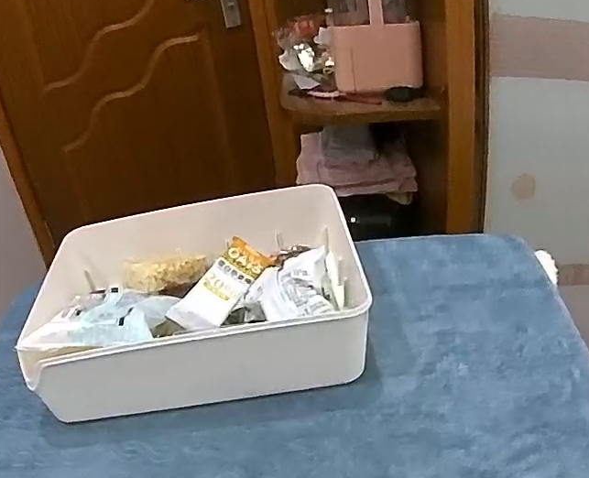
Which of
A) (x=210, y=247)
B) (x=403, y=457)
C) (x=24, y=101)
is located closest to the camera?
(x=403, y=457)

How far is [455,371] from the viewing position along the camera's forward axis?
0.480m

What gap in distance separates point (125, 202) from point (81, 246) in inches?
46.71

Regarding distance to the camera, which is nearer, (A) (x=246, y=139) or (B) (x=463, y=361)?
(B) (x=463, y=361)

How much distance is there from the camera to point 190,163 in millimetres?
1717

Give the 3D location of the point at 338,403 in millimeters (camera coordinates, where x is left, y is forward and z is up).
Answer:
(-38, 463, -139)

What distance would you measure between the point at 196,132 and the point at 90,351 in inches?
50.94

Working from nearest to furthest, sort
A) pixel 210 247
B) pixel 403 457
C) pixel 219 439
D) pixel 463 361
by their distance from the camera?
pixel 403 457
pixel 219 439
pixel 463 361
pixel 210 247

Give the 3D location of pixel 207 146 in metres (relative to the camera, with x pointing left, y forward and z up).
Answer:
(0.259, 1.692, 0.290)

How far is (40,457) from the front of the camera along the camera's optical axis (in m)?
0.444

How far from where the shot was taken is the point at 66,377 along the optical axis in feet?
1.444

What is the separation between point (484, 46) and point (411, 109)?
0.193 m

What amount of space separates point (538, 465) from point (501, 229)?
77.7 centimetres

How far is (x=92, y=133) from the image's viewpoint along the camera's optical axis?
5.438ft

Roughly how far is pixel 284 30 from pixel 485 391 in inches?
46.94

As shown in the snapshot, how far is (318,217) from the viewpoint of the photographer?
2.145 feet

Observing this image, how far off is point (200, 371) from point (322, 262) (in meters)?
0.150

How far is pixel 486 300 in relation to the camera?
0.563 m

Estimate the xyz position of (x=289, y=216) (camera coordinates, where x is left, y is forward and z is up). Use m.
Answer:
(0.005, 0.653, 0.026)

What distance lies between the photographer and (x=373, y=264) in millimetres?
643

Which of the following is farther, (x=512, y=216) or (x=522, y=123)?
(x=512, y=216)

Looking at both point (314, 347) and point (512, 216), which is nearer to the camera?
point (314, 347)

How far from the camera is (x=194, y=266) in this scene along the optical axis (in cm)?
58.8
